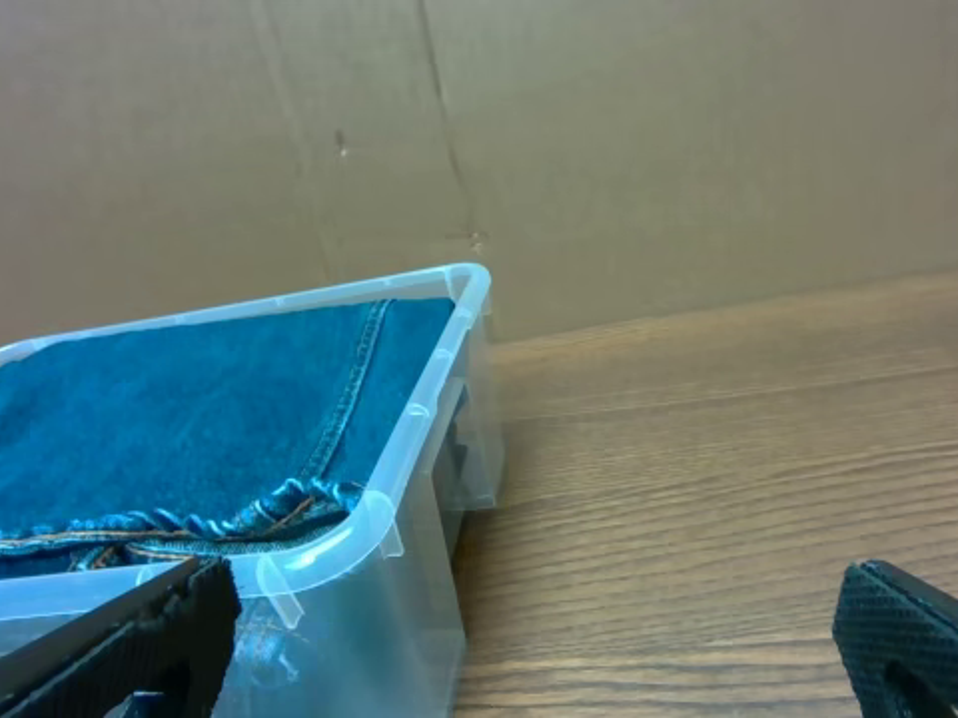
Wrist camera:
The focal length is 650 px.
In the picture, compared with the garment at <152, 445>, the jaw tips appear lower.
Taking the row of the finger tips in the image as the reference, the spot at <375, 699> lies below it.
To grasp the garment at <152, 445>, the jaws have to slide left.
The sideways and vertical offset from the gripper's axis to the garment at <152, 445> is 7.3 in to the left and 3.8 in down.
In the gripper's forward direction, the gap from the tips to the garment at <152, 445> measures 7.5 in.
